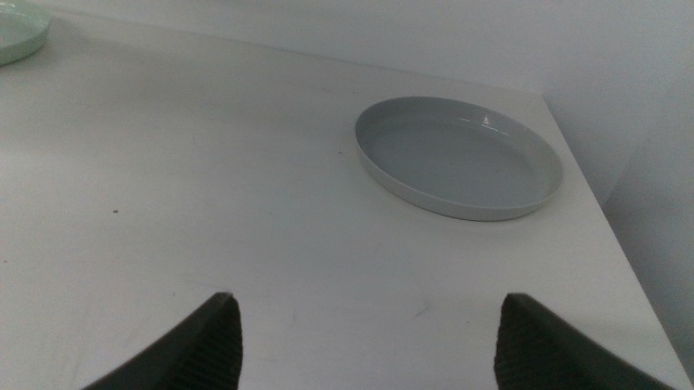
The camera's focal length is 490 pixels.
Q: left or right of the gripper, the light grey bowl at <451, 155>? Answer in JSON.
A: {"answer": "right"}
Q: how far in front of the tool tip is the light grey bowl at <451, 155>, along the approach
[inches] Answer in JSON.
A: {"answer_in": 13.4}
